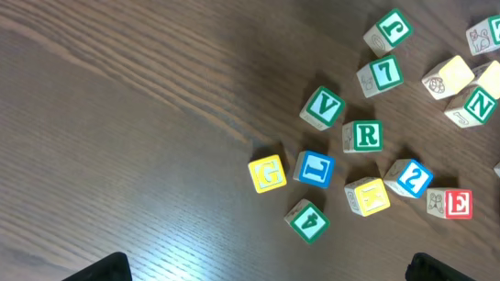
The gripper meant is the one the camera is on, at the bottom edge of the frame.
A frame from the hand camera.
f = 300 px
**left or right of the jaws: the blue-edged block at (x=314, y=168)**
Right.

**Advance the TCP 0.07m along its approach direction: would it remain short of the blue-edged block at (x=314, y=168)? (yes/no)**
Yes.

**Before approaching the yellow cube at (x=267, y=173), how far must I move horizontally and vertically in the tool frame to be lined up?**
0.1cm right, 5.8cm down.

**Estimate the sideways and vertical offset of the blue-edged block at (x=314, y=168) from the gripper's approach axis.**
4.6cm right, 5.6cm down.

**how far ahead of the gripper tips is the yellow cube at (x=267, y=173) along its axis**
Approx. 17.9cm.

